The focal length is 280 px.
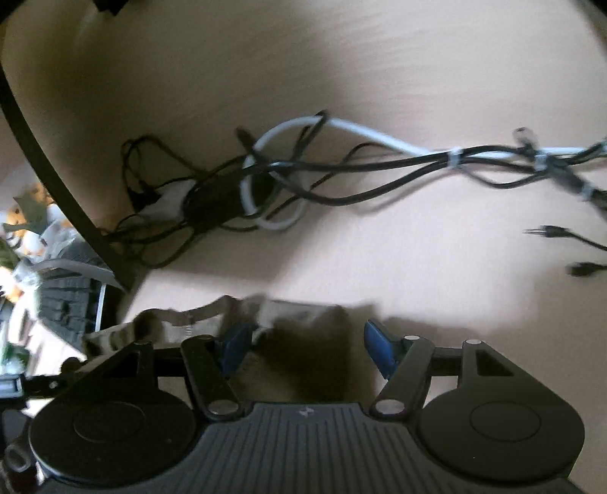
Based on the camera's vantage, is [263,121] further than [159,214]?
No

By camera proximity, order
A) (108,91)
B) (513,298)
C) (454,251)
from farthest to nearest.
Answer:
(108,91) → (454,251) → (513,298)

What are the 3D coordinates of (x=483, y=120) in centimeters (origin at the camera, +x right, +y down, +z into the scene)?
(14.8, -12.1, 18.7)

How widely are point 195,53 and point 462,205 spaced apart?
286 mm

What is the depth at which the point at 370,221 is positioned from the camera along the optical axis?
0.23 m

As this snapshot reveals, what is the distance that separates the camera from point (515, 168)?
0.598ft

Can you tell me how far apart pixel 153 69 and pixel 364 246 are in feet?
1.00

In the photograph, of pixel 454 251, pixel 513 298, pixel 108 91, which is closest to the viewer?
pixel 513 298

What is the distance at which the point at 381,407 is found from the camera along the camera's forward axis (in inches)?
2.30

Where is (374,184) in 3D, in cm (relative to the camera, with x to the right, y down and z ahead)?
(5.9, -7.0, 24.7)

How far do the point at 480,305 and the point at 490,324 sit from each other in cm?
1.4

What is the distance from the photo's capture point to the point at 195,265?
0.29 metres

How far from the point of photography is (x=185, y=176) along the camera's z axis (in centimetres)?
38.4

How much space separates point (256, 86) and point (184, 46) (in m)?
0.09

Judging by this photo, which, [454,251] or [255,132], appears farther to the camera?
[255,132]

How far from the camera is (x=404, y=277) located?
0.19m

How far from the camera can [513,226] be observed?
16.8 cm

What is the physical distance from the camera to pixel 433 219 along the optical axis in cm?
20.3

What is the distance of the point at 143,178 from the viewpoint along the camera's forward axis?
408 millimetres

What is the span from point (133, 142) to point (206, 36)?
0.23 metres

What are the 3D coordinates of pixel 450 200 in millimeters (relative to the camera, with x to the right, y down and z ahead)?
(113, -50, 205)

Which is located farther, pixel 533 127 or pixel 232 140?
pixel 232 140

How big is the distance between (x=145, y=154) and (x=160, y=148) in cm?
4.4
